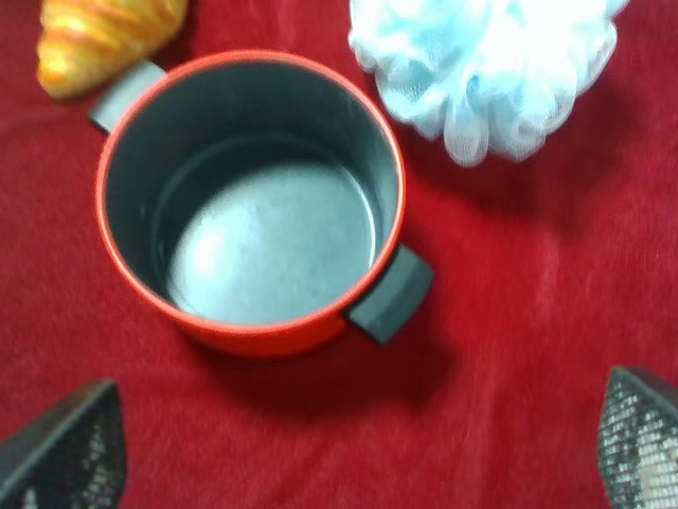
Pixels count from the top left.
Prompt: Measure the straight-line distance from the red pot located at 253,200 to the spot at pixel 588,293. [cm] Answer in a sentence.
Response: The distance from the red pot located at 253,200 to the spot at pixel 588,293 is 19.5cm.

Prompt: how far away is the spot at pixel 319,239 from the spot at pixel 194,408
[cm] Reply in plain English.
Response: Straight-line distance, the spot at pixel 194,408 to the spot at pixel 319,239: 11.3cm.

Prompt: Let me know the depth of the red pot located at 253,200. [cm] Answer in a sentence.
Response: In this image, the depth of the red pot located at 253,200 is roughly 37.3cm.

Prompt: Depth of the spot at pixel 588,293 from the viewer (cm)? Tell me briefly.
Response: The depth of the spot at pixel 588,293 is 36.1cm.

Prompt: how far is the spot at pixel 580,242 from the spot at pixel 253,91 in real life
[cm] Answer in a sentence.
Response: A straight line from the spot at pixel 253,91 to the spot at pixel 580,242 would be 20.1cm long.

